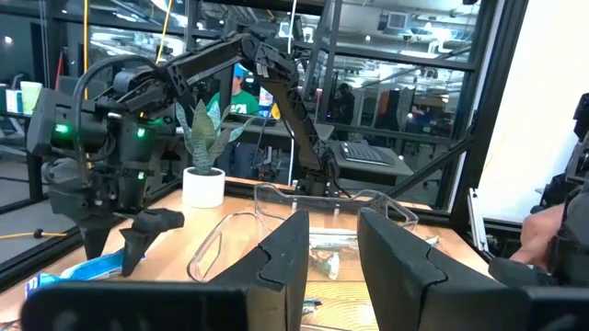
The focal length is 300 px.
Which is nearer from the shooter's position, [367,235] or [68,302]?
[68,302]

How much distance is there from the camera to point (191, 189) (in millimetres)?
682

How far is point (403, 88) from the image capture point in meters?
3.494

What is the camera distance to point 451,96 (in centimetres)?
345.6

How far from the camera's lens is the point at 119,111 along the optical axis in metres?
0.371

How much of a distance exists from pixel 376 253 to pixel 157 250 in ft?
1.605

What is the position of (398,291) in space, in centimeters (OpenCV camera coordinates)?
(2.3, 2.8, 6.9)

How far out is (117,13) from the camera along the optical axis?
3.491m

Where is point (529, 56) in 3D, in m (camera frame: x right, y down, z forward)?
(0.528, -0.255, 0.669)

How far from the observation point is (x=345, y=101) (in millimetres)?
3565

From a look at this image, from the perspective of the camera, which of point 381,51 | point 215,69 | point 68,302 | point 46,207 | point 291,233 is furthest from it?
point 381,51

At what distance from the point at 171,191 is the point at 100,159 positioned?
399 mm

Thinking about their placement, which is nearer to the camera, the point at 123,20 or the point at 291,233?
the point at 291,233

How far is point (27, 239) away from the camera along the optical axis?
2.061 m

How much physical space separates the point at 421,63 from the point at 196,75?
3516 mm

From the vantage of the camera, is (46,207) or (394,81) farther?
(394,81)

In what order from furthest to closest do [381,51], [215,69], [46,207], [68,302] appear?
[381,51]
[46,207]
[215,69]
[68,302]

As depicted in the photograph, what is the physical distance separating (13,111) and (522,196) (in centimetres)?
290.9

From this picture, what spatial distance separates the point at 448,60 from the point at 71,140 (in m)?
3.879

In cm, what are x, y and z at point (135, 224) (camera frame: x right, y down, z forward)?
(-20.2, 7.1, 37.1)

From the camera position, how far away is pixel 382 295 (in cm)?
7.8

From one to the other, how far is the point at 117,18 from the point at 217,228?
13.727 ft

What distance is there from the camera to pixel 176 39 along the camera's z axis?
344.9 cm
